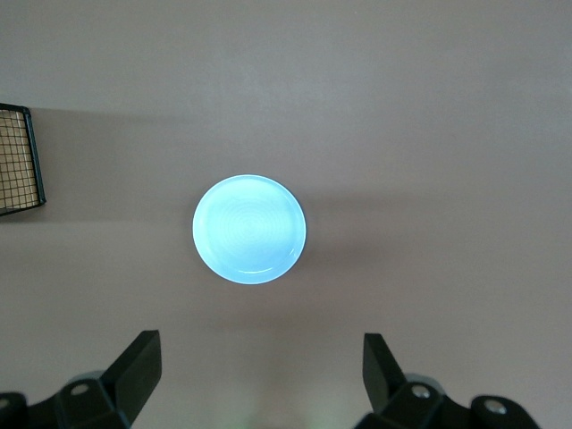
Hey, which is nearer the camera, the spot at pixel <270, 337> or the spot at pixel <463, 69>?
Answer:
spot at pixel <463, 69>
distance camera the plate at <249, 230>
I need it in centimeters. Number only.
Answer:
58.6
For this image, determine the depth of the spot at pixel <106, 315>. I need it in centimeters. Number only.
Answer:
62.1
